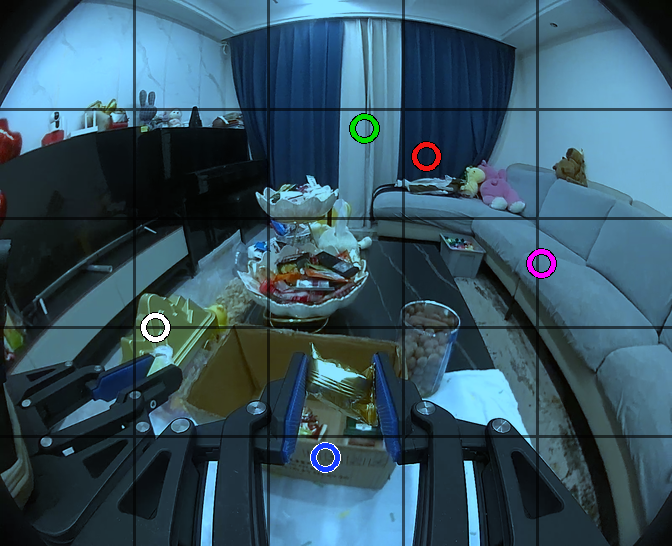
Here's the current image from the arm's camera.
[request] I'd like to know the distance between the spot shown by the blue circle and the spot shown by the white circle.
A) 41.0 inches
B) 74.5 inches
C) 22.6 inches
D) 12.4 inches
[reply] D
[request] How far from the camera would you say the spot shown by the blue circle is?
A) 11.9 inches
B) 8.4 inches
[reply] B
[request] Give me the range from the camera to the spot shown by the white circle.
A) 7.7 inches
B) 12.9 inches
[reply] B
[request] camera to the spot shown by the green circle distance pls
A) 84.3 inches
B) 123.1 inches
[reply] A
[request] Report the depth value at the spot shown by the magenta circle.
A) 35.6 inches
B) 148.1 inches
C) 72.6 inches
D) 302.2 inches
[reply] A
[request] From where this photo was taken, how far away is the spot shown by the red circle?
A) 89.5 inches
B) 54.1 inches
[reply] A
